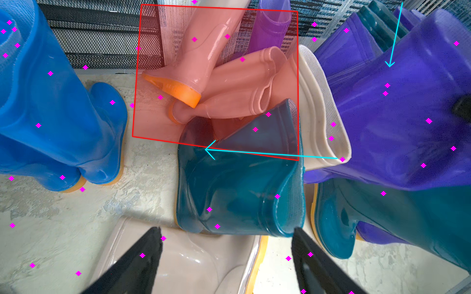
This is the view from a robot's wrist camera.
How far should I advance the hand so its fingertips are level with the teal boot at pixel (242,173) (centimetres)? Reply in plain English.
In the gripper's forward direction, the gap from the tips to the teal boot at pixel (242,173) measures 11.9 centimeters.
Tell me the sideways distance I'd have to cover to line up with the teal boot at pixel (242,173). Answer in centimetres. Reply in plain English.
The horizontal offset in the image from the tool tip to the teal boot at pixel (242,173) is 2.0 centimeters right.
